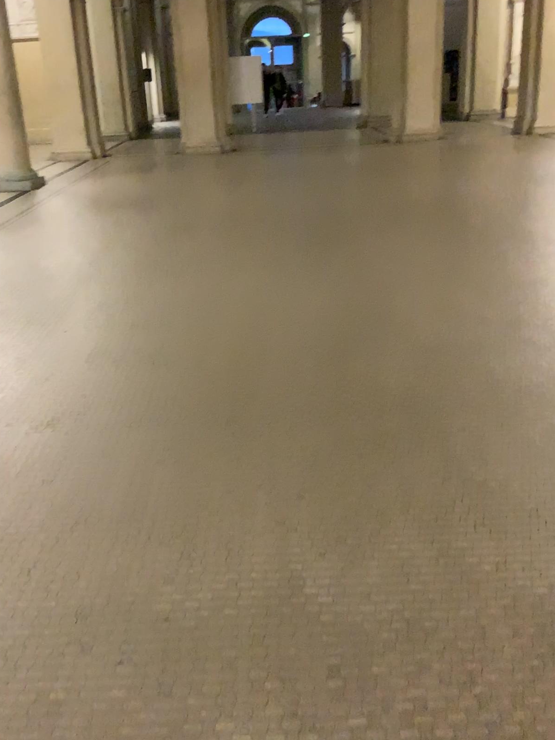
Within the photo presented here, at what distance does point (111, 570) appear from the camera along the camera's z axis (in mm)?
2371

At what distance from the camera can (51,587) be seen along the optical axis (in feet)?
7.54

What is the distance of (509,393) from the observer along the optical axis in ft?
11.6

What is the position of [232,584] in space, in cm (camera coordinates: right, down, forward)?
(-14, 66, 229)

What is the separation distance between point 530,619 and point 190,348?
2.56m

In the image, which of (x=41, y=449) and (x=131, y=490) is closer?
(x=131, y=490)

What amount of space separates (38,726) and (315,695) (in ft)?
2.24

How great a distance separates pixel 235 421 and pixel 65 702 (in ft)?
5.31

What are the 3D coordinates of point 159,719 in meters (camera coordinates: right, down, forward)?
(-0.29, 0.85, 1.83)

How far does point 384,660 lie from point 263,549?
0.59 metres

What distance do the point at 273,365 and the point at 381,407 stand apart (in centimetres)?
74

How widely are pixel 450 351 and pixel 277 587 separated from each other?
2.15 metres

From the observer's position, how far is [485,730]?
1.77m

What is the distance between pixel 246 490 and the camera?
9.16 ft

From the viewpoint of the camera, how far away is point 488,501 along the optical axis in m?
2.67

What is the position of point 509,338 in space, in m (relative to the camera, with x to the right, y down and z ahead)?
(1.32, -0.18, 4.21)

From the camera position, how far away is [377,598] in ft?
7.28

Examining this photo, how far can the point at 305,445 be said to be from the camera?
10.2ft

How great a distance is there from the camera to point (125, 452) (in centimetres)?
311
